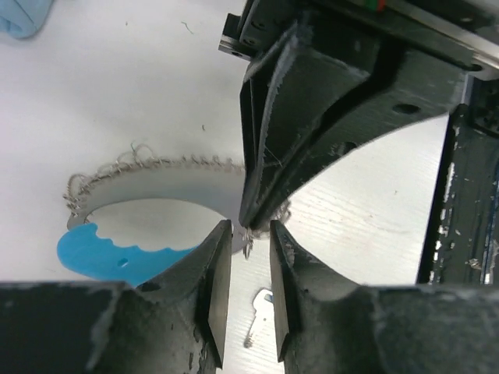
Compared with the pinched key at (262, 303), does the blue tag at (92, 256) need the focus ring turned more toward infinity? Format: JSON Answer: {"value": "no"}
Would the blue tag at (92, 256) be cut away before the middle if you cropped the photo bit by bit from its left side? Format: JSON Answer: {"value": "yes"}
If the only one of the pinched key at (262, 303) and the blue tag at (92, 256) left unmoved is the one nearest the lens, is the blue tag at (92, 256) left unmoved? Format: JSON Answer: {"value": "yes"}
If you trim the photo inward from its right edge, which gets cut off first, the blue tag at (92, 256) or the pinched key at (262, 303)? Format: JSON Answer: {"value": "the pinched key"}
